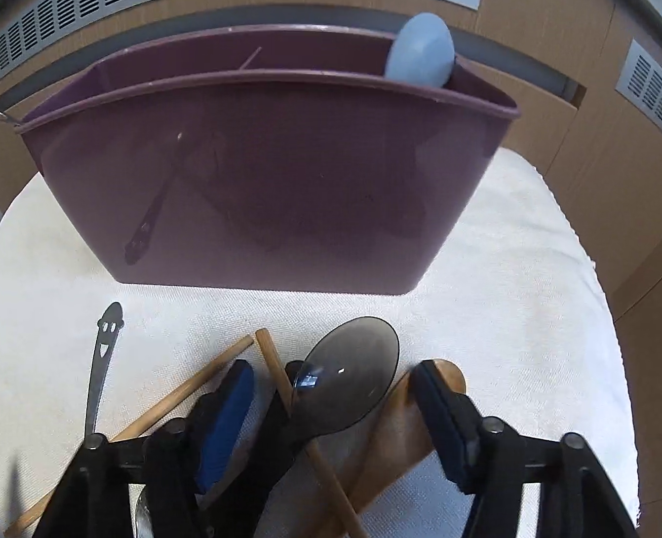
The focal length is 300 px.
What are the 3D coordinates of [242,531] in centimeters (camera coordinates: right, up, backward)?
(-3.3, -9.4, -7.5)

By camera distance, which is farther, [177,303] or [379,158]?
[177,303]

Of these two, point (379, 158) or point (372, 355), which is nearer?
point (379, 158)

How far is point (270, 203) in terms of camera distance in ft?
0.32

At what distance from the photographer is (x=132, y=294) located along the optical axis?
0.14 m

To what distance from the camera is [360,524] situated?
7.9 centimetres

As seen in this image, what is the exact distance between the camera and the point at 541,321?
0.456 ft

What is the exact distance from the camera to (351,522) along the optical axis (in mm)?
79

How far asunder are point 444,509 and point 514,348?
0.282ft

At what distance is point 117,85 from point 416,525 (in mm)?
247

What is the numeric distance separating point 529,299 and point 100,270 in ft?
0.83

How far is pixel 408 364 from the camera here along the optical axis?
0.416ft

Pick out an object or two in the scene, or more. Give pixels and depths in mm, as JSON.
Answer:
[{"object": "pale blue spoon", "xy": [421, 55], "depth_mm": 95}, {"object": "metal smiley-handled utensil", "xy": [101, 369], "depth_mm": 109}, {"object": "wooden spoon", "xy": [385, 443], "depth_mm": 101}, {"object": "dark translucent spoon", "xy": [345, 384], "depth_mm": 115}, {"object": "purple divided caddy", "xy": [267, 187], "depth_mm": 93}]

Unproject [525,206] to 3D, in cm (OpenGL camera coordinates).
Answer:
(15.2, 5.1, -19.9)

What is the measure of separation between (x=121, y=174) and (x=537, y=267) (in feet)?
0.73

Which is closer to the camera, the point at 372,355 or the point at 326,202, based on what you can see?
the point at 326,202

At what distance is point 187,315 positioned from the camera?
0.436 ft

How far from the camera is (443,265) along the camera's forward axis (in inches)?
6.39
